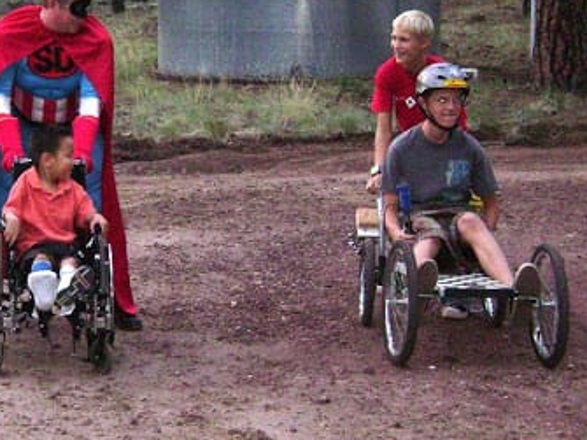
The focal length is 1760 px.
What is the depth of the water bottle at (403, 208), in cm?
840.6
